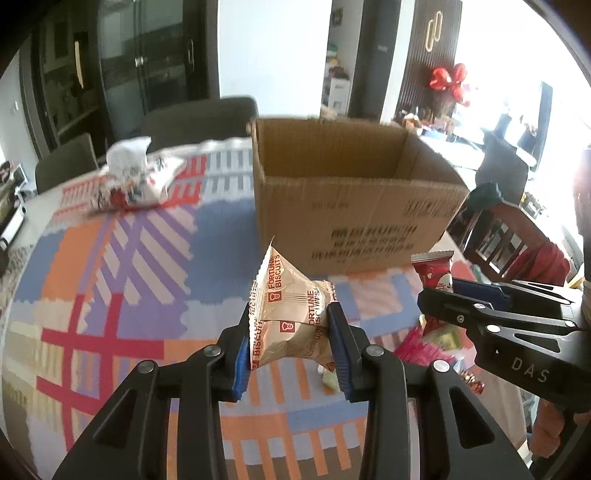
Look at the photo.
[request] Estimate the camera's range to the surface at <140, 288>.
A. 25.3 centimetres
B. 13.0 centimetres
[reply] A
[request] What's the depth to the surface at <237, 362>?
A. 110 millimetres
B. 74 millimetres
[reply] B
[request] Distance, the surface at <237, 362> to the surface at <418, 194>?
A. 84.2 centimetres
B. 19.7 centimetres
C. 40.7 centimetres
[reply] B
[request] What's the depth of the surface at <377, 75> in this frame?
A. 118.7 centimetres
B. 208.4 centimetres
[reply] B
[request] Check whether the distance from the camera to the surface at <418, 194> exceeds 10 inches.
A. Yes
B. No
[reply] B
